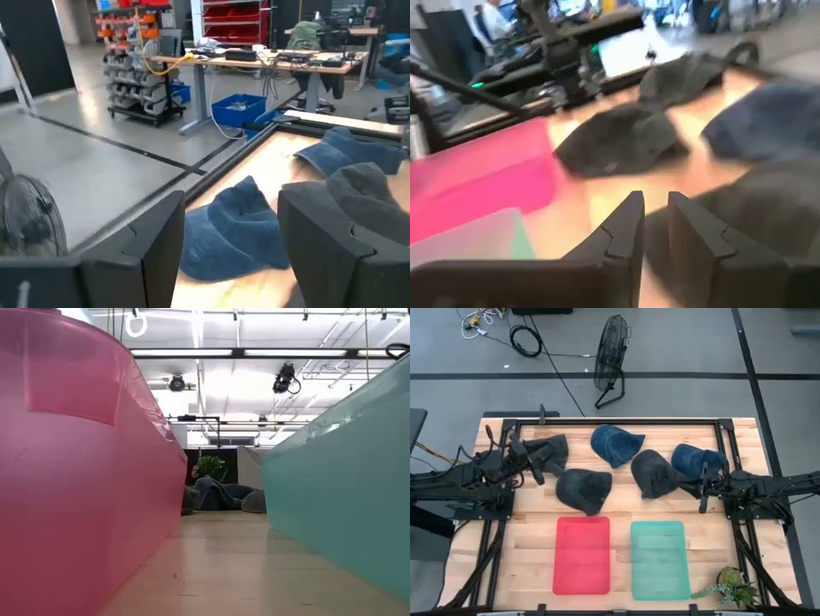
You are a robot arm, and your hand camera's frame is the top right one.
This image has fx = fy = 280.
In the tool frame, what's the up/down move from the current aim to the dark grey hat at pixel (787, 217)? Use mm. down: 63 mm
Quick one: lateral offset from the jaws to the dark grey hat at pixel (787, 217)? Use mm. right: 109 mm
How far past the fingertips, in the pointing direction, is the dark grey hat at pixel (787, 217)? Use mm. about 85 mm
